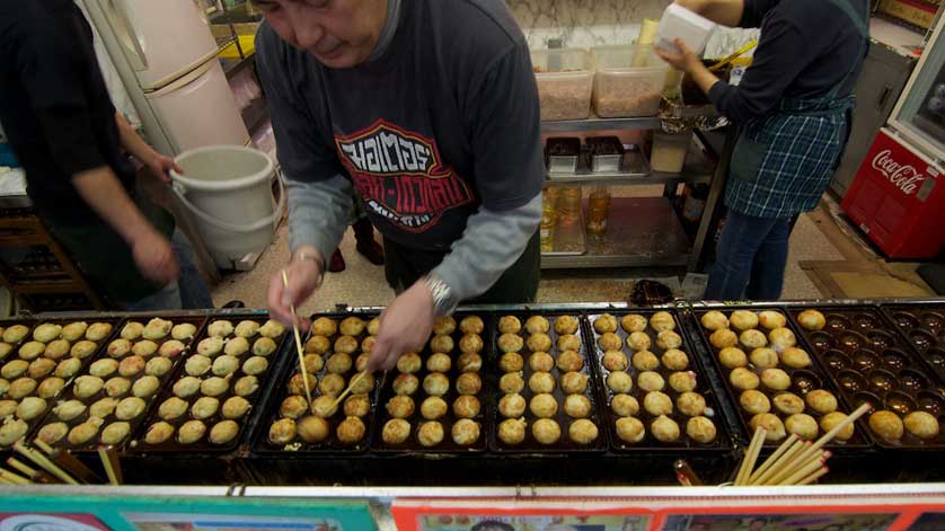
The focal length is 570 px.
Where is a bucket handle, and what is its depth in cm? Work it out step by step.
Location: (226, 223)
Opposite edges: (180, 202), (281, 213)
Apparent size = sqrt((281 - 180)^2 + (213 - 202)^2) = 102 px
Actual size: about 32.8 cm
Depth = focal length * actual size / apparent size = 570 * 32.8 / 102 = 183.3 cm
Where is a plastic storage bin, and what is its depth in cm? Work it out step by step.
Location: (563, 82)
Opposite edges: (557, 50), (571, 118)
Apparent size = sqrt((571 - 557)^2 + (118 - 50)^2) = 69 px
Actual size: about 21.2 cm
Depth = focal length * actual size / apparent size = 570 * 21.2 / 69 = 175.1 cm
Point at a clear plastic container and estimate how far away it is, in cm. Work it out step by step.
Location: (628, 81)
Opposite edges: (605, 117), (650, 46)
Apparent size = sqrt((650 - 605)^2 + (117 - 46)^2) = 84 px
Actual size: about 25.3 cm
Depth = focal length * actual size / apparent size = 570 * 25.3 / 84 = 171.7 cm
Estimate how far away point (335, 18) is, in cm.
73.8
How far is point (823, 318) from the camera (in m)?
1.066
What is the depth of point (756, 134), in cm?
144.0
